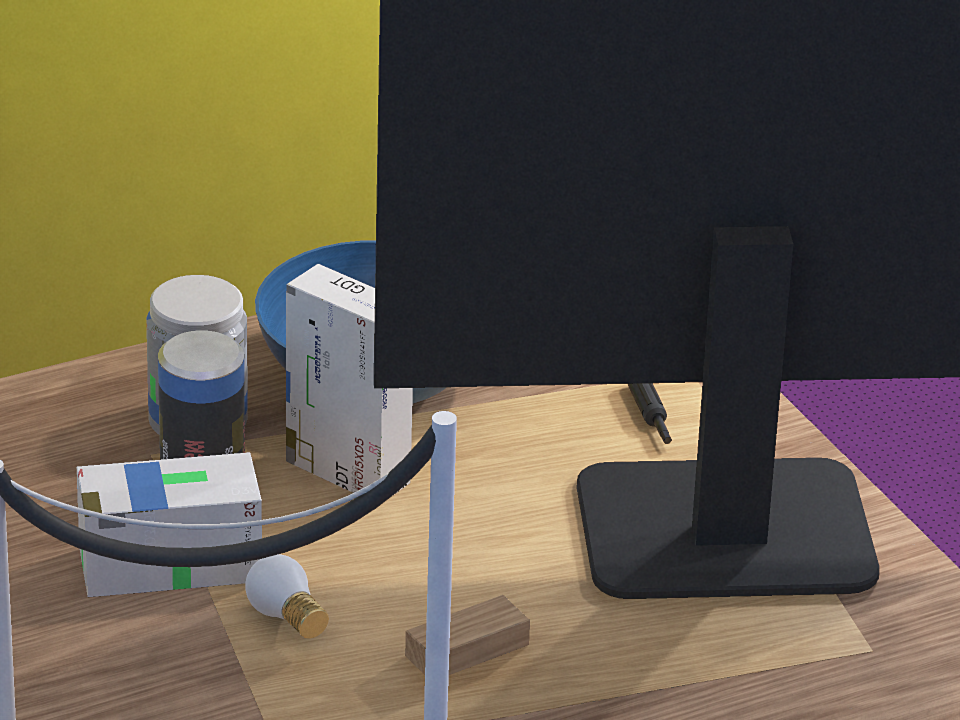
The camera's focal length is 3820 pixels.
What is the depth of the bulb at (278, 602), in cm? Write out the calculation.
Actual size ~ 4.0 cm
Edge pixels: (261, 612), (307, 587)
Size in pixels = sqrt((307 - 261)**2 + (612 - 587)**2) = 52 px
Distance from the camera = focal length * actual size / size in pixels = 3820 * 4.0 / 52 = 293.8 cm
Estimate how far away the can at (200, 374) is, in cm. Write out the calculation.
Actual size ~ 9.6 cm
Edge pixels: (200, 330), (202, 455)
Size in pixels = sqrt((202 - 200)**2 + (455 - 330)**2) = 125 px
Distance from the camera = focal length * actual size / size in pixels = 3820 * 9.6 / 125 = 293.4 cm
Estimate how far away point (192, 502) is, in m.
2.833
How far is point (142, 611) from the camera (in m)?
2.847
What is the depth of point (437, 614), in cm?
248.9
